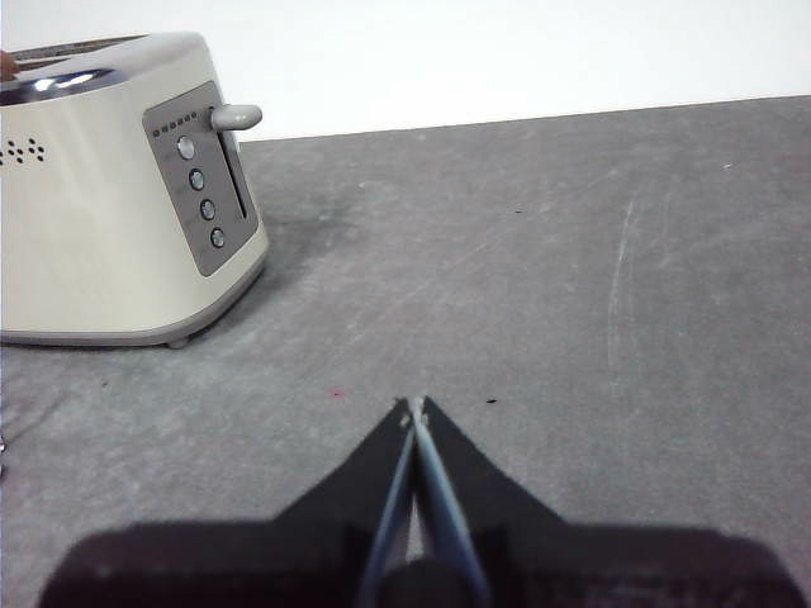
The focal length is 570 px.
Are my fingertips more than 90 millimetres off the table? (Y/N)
Y
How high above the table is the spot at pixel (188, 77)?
160 millimetres
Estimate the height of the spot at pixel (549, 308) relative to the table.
0 millimetres
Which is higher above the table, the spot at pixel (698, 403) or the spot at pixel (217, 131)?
the spot at pixel (217, 131)
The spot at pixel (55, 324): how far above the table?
31 millimetres
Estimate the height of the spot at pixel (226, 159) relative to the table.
104 millimetres
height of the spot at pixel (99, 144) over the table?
144 millimetres
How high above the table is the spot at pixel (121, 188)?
118 millimetres
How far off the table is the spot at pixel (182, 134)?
132 millimetres
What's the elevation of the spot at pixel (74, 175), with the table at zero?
131 millimetres
